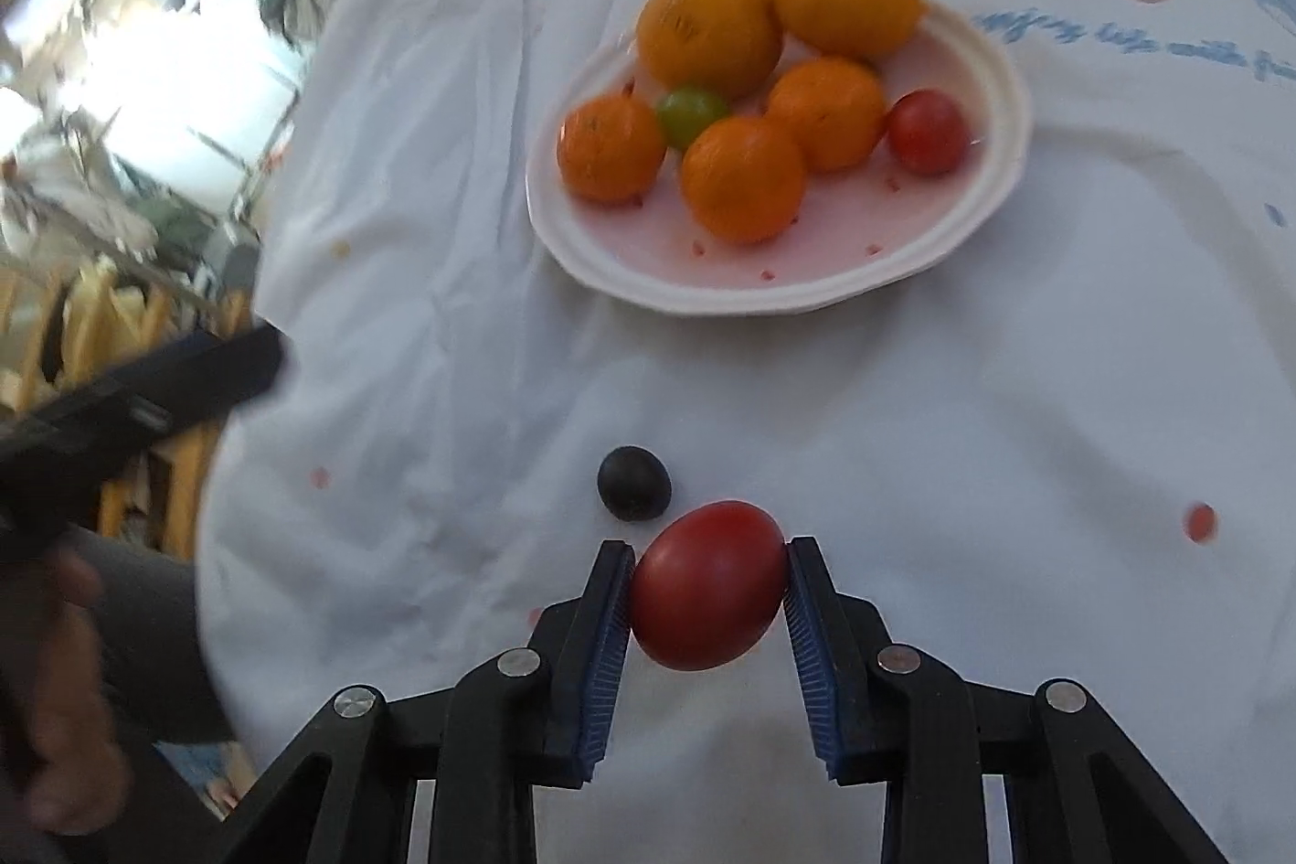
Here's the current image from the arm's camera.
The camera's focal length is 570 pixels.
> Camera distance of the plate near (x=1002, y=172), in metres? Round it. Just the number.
0.15
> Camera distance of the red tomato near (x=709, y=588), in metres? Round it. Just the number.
0.10
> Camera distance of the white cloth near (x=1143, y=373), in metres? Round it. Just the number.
0.13
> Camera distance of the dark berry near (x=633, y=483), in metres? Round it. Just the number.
0.17
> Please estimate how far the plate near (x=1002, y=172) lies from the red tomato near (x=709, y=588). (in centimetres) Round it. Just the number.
15
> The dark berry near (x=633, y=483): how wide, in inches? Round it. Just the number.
1
